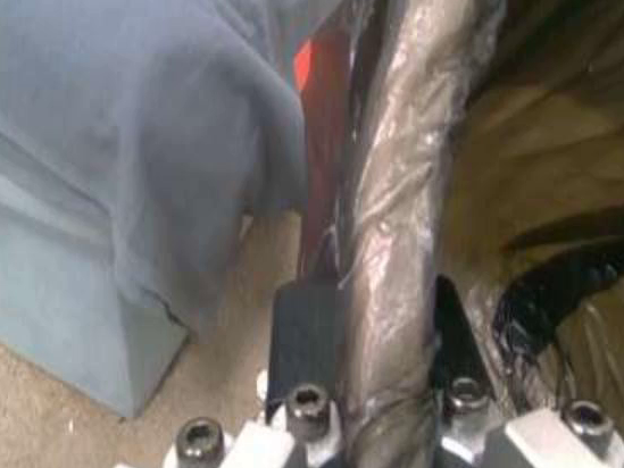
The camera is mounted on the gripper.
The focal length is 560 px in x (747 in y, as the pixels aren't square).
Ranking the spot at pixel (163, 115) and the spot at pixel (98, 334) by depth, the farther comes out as the spot at pixel (98, 334).
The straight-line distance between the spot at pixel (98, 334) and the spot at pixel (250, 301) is twenty centimetres.
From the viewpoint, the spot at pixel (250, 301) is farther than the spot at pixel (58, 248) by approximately twenty-one centimetres.
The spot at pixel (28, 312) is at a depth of forty-nine centimetres.
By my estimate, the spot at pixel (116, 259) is thirty-three centimetres from the camera.
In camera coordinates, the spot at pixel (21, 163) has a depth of thirty-five centimetres.
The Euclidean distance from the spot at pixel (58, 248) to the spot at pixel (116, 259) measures twelve centimetres.
